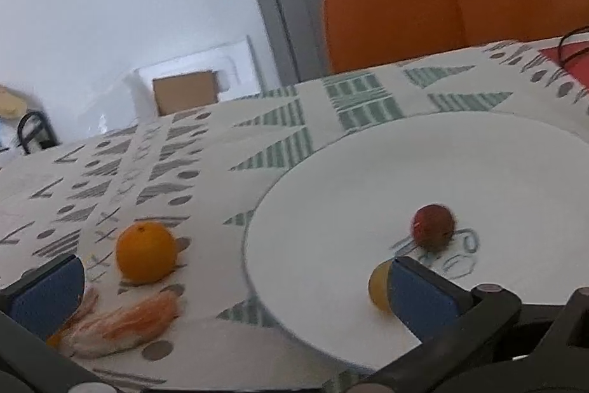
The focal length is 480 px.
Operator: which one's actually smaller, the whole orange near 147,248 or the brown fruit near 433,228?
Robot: The brown fruit.
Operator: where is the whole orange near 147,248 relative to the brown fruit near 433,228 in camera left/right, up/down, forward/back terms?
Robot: 6.4 inches to the left, 0.8 inches down, 2.3 inches forward.
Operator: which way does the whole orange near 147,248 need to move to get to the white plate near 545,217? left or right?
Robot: Right.
